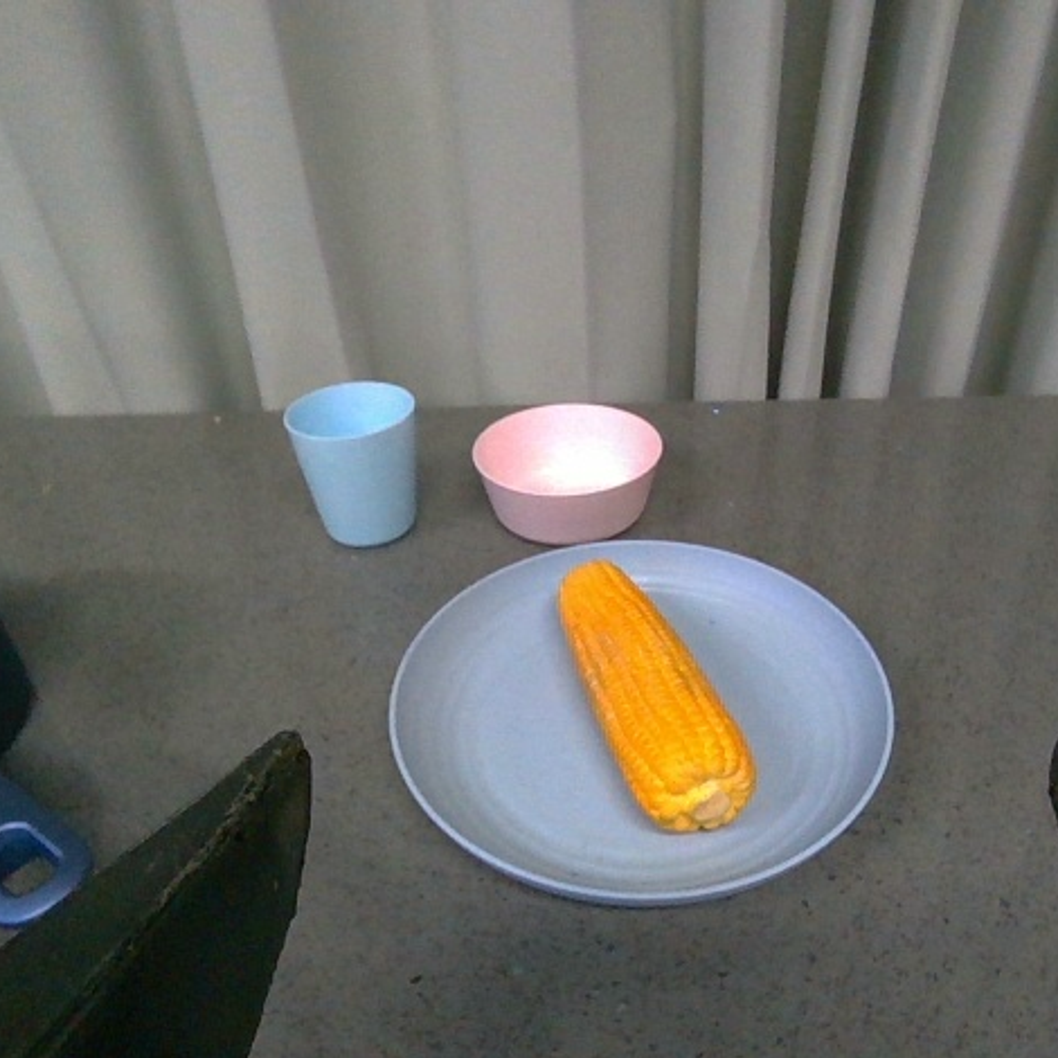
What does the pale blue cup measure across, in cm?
6.6

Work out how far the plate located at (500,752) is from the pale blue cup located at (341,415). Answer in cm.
26.2

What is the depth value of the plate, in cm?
40.1

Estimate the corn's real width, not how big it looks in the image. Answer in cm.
4.9

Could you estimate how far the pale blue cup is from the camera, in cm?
55.7

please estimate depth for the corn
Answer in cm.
34.7

